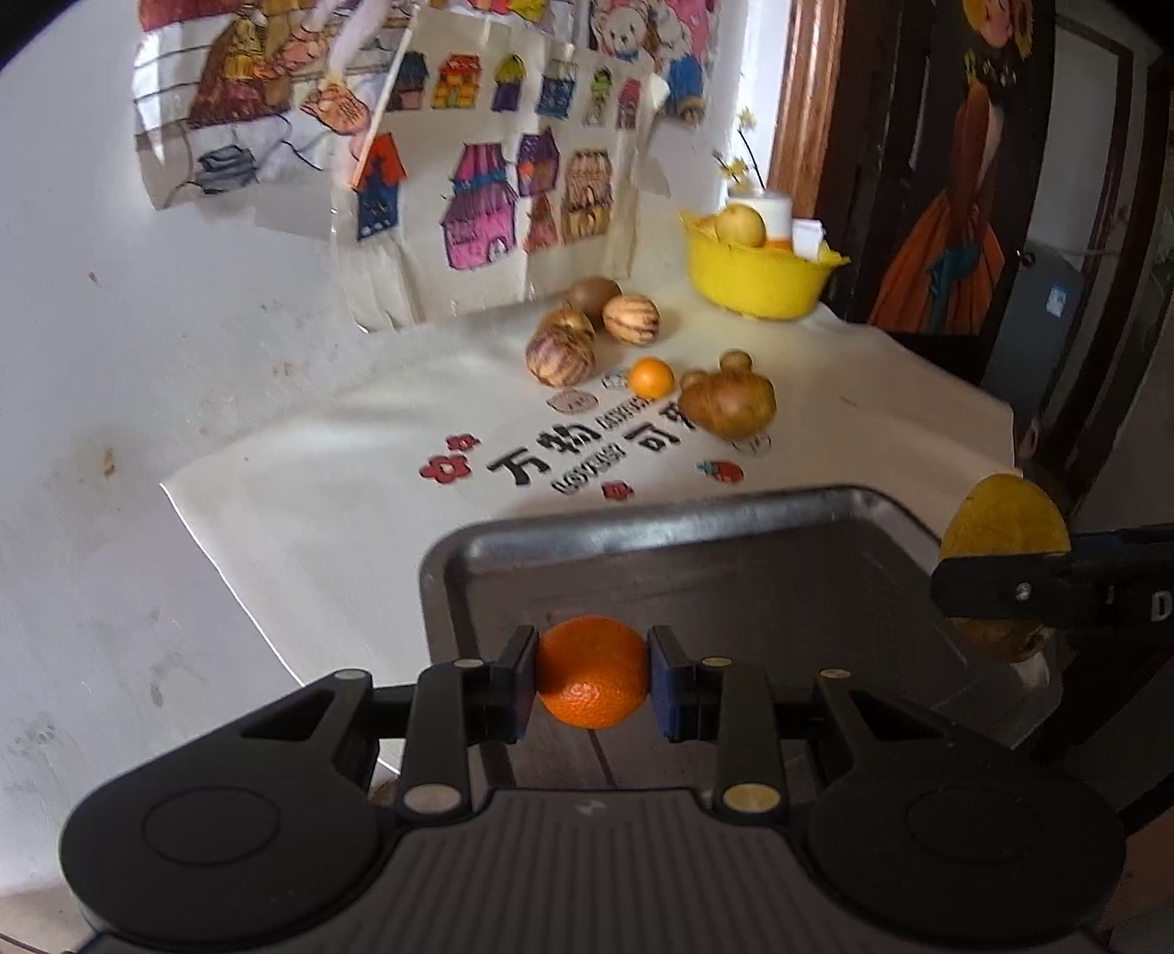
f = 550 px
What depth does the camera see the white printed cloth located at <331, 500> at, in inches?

11.6 in.

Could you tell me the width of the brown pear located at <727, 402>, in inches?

1.9 in.

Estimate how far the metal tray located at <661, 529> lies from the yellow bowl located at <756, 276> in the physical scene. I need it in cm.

40.9 cm.

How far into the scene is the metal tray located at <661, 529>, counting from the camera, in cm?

28.7 cm.

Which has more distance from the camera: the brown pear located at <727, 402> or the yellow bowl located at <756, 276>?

The yellow bowl.

